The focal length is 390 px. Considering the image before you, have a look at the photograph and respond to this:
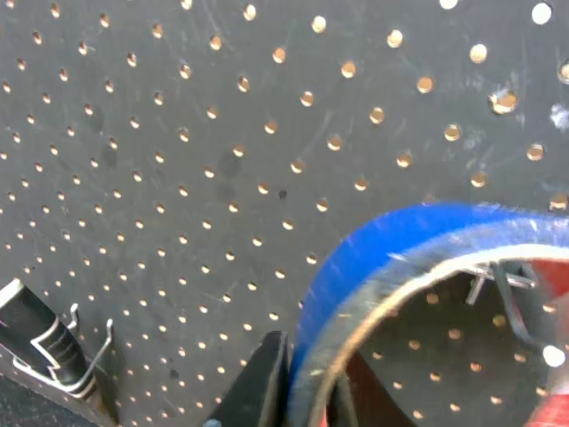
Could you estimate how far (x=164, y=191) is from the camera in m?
0.188

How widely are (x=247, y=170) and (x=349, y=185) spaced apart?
0.044 metres

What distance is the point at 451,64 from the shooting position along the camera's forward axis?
12.6 centimetres

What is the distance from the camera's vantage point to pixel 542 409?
152 mm

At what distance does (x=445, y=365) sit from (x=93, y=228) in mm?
191

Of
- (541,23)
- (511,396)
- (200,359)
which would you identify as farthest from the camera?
(200,359)

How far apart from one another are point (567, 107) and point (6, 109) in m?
0.251

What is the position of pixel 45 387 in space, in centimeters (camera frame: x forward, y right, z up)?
(31.7, -19.0, -13.9)

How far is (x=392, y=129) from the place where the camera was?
140mm

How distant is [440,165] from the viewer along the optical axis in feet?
0.451

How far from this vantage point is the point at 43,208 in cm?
22.8

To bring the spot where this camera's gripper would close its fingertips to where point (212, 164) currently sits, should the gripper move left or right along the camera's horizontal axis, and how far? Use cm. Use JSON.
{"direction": "left", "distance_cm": 3.7}

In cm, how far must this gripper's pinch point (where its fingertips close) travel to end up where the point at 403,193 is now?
7.3

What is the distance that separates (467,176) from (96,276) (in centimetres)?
20.7

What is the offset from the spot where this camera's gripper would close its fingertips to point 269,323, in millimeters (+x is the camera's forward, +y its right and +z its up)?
(95, -13, -23)

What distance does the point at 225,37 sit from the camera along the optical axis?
0.151m

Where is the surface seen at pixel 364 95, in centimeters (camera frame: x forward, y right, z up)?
(13.9, 2.9, 4.3)

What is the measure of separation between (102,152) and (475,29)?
0.170 meters

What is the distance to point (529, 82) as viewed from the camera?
0.389 ft

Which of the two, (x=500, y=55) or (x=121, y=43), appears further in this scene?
(x=121, y=43)

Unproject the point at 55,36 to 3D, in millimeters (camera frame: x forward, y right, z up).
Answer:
(179, -102, 79)

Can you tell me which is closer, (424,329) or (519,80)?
(519,80)

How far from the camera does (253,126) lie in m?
0.159

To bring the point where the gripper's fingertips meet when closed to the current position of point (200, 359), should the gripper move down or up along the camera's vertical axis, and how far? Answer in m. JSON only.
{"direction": "down", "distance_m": 0.053}

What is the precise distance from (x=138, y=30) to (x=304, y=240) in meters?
0.111

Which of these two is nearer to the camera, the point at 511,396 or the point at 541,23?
the point at 541,23

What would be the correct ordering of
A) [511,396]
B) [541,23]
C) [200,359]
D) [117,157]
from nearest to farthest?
[541,23]
[511,396]
[117,157]
[200,359]
